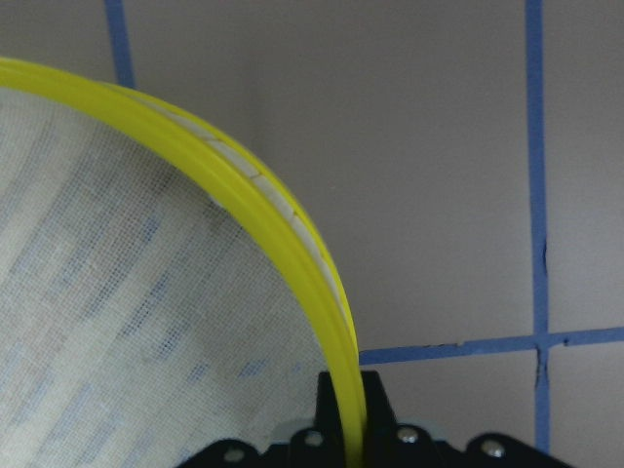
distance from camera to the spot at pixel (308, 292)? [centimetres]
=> 11.6
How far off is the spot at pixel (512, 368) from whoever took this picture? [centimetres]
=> 30.7
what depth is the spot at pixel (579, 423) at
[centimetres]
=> 31.9
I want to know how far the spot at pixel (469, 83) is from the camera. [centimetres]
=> 27.5
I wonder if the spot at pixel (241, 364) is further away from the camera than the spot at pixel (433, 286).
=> nope
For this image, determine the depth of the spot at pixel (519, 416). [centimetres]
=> 31.4
